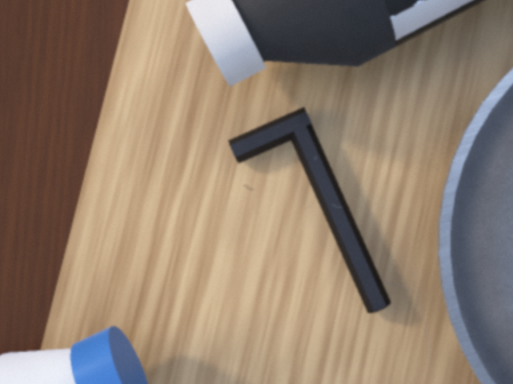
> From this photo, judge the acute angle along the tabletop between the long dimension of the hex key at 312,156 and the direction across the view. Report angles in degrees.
66°
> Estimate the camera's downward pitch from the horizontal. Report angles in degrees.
86°
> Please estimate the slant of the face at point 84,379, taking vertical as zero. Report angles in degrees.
73°
